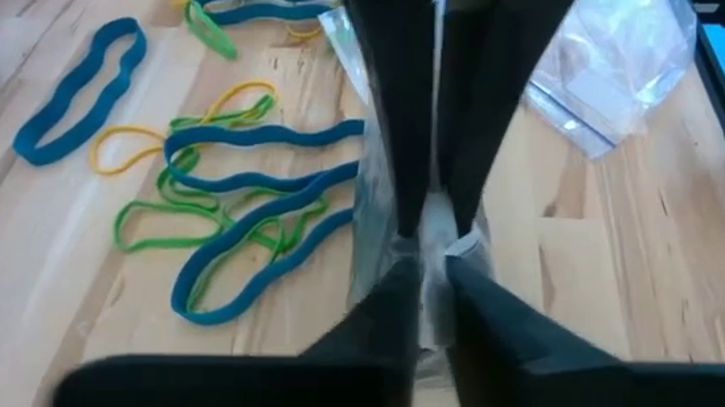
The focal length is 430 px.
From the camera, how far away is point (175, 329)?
0.837 ft

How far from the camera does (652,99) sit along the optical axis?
30.8cm

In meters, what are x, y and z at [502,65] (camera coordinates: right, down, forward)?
(0.028, -0.028, 0.084)

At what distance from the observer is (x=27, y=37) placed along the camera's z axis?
419 mm

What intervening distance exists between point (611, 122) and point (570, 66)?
6.2 centimetres

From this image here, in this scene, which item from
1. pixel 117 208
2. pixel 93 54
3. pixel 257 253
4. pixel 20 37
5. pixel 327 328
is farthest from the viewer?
pixel 20 37

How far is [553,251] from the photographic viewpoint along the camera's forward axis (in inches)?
10.14

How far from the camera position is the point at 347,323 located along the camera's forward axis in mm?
70

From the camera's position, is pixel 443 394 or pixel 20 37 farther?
pixel 20 37

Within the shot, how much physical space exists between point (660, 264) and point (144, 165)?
35.5cm

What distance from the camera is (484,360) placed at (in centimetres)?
7.5

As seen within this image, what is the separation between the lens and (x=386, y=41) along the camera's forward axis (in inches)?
3.19

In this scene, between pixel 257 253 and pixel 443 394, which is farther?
pixel 257 253

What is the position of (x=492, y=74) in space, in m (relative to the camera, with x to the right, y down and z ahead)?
(0.026, -0.026, 0.085)

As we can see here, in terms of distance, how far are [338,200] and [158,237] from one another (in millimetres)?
121

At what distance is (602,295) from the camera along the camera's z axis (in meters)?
0.24

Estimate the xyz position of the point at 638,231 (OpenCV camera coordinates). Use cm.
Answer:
(17.4, 1.8, 25.9)

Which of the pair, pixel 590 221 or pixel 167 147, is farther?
pixel 167 147

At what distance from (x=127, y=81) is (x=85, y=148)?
0.07m

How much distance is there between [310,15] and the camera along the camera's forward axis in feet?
1.29

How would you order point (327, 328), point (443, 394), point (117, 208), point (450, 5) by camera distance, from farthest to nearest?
point (117, 208), point (327, 328), point (443, 394), point (450, 5)

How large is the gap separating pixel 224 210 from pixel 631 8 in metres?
0.37

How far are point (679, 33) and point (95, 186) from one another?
46.4 cm
